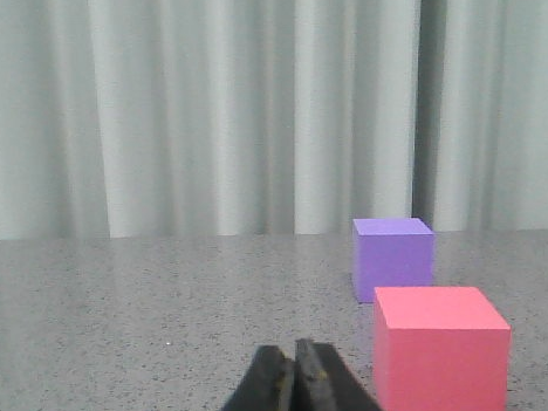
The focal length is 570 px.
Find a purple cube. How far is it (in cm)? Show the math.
Location: (394, 248)
Opposite edges: (354, 259), (432, 259)
Size in the image = 432 − 354 = 78 px
Actual size ≈ 6.4 cm
Distance from the camera = focal length × actual size ÷ size in the image = 570 × 6.4 ÷ 78 = 46.8 cm
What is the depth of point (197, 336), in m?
0.425
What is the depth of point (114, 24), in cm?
65.9
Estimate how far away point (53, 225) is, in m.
0.742
